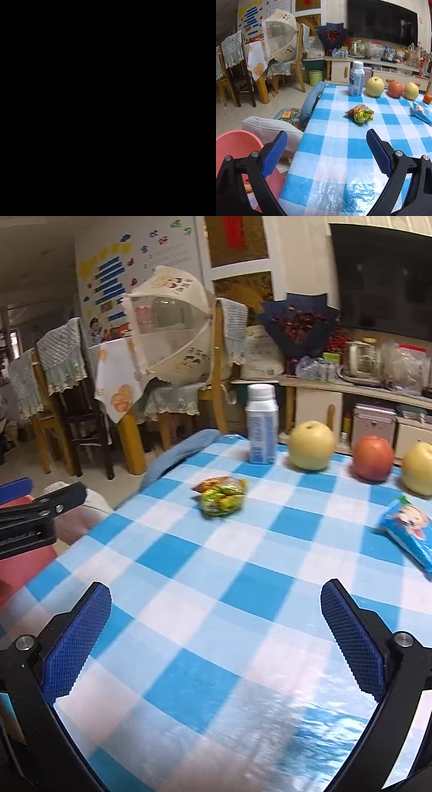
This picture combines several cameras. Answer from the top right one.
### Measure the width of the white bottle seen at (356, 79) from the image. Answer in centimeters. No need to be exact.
Close to 6 cm.

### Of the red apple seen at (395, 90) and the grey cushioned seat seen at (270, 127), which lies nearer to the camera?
The grey cushioned seat is nearer.

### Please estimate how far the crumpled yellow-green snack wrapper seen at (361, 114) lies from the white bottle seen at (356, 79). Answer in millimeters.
About 161 mm, straight-line.

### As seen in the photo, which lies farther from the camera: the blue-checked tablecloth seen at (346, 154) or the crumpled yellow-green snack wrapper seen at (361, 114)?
The crumpled yellow-green snack wrapper is the farther one.

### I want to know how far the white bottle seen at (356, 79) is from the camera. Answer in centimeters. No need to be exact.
About 39 cm from the camera.

